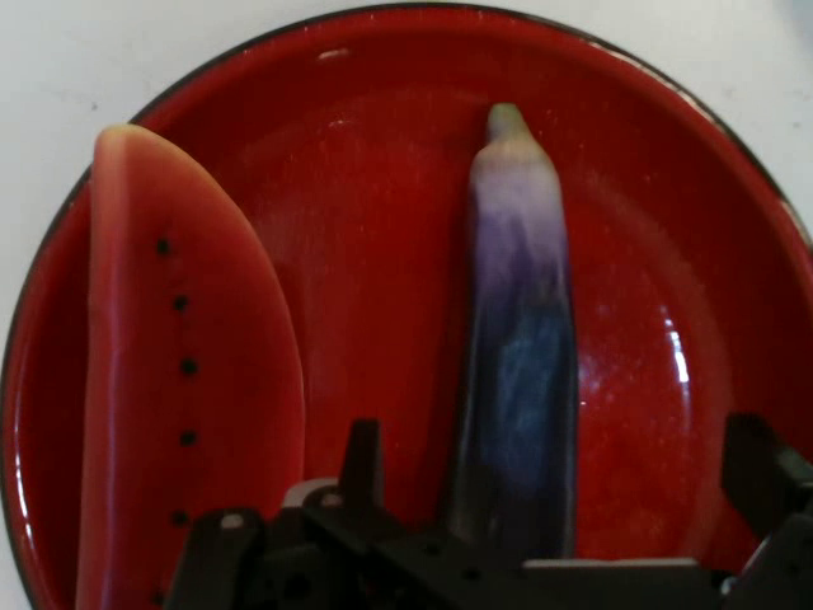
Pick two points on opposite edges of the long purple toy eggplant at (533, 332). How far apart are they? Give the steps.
Actual size ≈ 2.8 cm
Endpoints: (471, 330), (572, 334)
Size in the image = √((572 − 471)² + (334 − 330)²) = 101 px
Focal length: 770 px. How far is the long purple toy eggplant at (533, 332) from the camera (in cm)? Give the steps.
Depth = focal length × actual size ÷ size in the image = 770 × 2.8 ÷ 101 = 21.3 cm
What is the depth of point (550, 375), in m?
0.212
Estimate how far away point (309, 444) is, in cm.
24.9
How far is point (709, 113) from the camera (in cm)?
22.7
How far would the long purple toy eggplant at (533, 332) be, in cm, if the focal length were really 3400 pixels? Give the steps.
Depth = focal length × actual size ÷ size in the image = 3400 × 2.8 ÷ 101 = 94.3 cm
